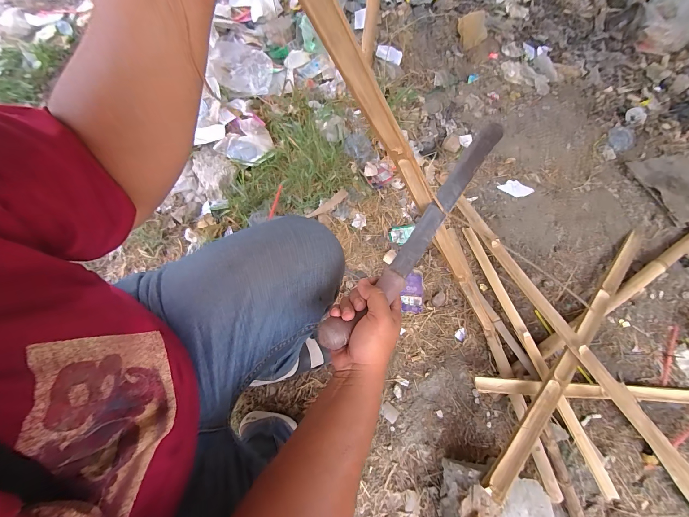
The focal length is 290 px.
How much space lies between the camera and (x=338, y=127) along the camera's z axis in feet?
3.24

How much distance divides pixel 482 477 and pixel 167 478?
0.56 metres

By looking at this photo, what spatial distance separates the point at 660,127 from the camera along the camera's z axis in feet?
3.52

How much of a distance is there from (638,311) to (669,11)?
133.4 cm

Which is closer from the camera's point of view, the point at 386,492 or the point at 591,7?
the point at 386,492

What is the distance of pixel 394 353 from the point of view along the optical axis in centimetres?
76.8

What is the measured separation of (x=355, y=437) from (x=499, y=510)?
1.564 feet

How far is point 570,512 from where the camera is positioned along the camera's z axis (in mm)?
602

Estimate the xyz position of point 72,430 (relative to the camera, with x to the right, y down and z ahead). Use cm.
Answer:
(-18.8, 11.9, 20.1)

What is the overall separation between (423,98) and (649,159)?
0.80 metres

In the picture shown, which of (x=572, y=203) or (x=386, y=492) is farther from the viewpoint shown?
(x=572, y=203)

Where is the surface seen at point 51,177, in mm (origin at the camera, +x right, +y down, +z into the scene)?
(-216, -59, 215)

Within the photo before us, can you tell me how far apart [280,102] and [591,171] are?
1.09 metres

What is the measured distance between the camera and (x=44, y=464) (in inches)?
7.40

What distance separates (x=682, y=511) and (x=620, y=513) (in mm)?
129

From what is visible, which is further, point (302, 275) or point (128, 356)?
point (302, 275)

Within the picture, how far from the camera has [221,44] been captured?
110.1 centimetres

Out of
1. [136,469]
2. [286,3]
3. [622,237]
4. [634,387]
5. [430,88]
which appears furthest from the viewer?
[286,3]

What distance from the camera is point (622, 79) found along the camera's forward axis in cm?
115.4

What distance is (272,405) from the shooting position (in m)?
0.69

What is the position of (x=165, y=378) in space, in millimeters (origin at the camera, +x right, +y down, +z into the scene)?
(-182, 121, 294)

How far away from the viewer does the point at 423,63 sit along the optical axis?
3.691ft

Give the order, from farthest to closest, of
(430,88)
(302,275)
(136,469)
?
(430,88), (302,275), (136,469)
